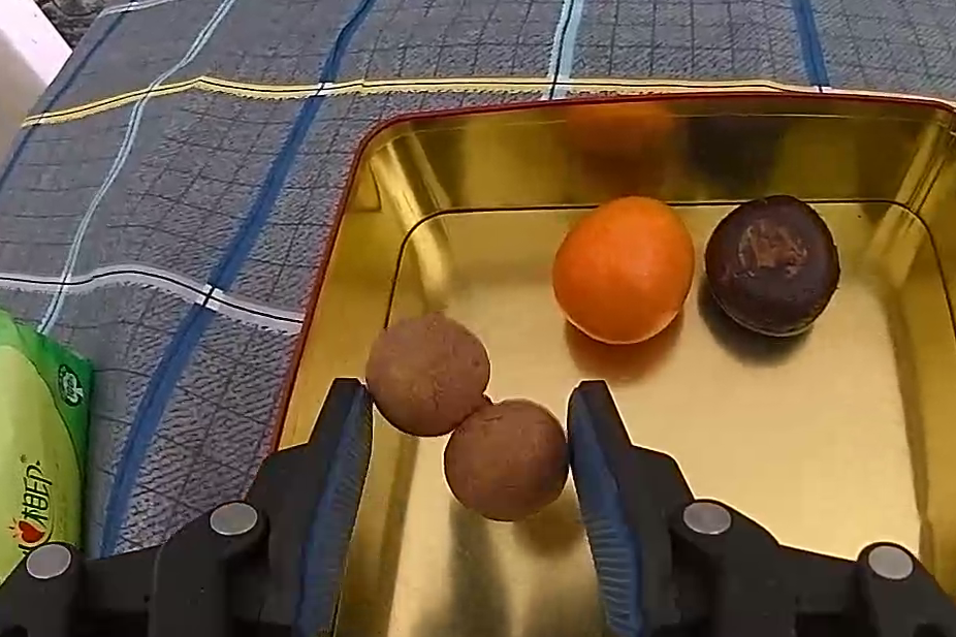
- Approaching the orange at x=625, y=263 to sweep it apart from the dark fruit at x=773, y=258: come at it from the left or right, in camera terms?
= right
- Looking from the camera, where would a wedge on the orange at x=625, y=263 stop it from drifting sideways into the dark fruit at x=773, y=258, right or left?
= right
